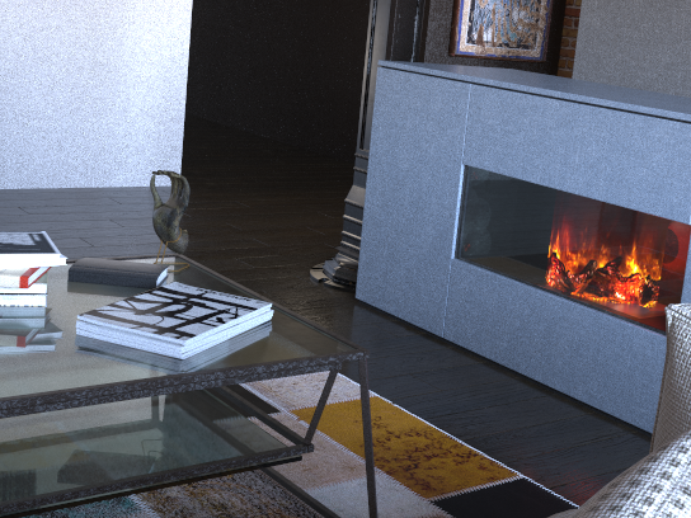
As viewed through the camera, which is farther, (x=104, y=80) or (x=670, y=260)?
(x=104, y=80)

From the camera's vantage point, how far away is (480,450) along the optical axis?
8.93ft

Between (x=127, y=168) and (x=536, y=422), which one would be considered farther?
(x=127, y=168)

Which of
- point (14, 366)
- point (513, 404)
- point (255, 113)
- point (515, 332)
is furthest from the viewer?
point (255, 113)

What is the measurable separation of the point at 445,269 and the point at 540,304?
43 cm

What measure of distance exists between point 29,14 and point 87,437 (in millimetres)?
3535

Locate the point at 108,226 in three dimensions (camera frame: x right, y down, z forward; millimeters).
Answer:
(-976, -137, 4762)

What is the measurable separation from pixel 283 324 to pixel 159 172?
514mm

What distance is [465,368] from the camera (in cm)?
332

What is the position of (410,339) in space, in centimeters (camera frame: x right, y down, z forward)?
(21, 25, 356)

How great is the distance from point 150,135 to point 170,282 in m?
3.39

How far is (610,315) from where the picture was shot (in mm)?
2985

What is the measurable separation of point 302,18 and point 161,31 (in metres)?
2.14

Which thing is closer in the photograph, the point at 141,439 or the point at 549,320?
the point at 141,439

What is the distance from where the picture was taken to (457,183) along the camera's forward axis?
345cm

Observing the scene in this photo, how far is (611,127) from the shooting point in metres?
2.92

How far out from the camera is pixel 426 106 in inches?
140

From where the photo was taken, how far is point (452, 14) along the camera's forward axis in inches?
258

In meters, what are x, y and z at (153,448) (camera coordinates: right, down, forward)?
(-0.34, 0.34, 2.09)

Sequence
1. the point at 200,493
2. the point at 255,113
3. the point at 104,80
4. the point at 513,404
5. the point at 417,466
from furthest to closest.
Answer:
the point at 255,113 > the point at 104,80 > the point at 513,404 > the point at 417,466 > the point at 200,493

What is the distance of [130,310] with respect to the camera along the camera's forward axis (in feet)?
6.82

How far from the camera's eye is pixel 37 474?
6.42 feet

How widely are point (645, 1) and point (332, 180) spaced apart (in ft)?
6.58
